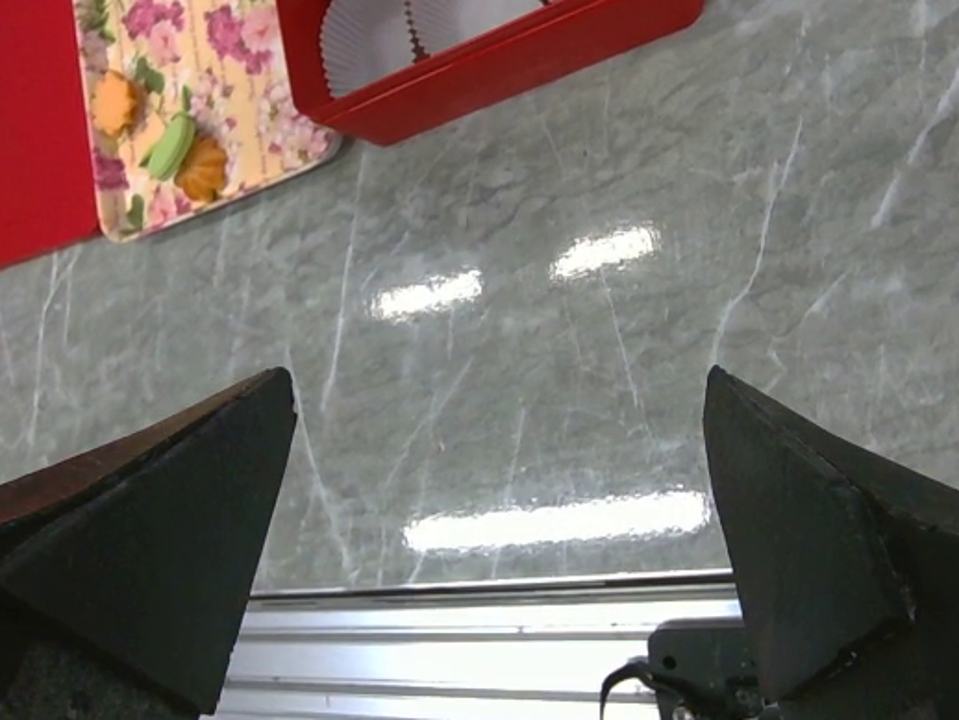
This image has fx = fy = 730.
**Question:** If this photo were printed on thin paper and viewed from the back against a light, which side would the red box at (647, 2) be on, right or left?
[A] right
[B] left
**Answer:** B

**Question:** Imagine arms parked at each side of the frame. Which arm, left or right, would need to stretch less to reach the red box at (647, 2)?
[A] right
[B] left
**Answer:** A

